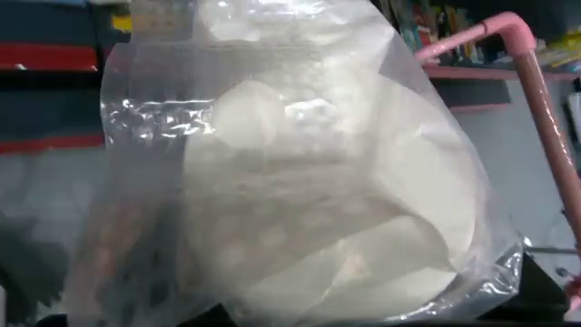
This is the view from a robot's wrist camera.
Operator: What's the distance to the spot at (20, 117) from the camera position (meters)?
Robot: 0.728 meters
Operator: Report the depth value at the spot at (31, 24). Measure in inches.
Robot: 17.5 inches
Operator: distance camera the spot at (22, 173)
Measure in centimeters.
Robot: 73.2 centimeters
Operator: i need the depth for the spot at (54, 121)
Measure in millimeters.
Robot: 762 millimeters
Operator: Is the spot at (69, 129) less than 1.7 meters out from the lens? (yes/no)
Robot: yes
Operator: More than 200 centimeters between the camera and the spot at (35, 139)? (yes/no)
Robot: no
